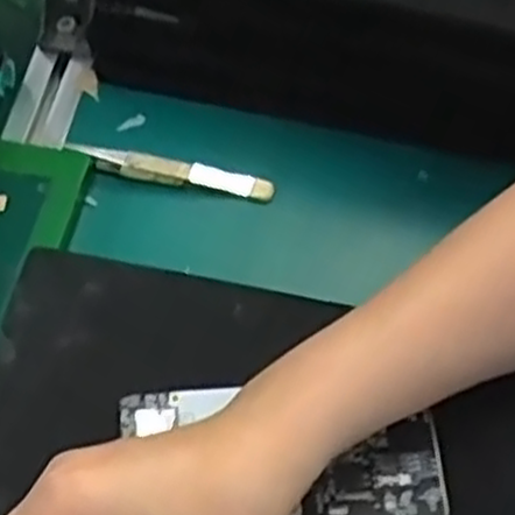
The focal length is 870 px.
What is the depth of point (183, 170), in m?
0.491
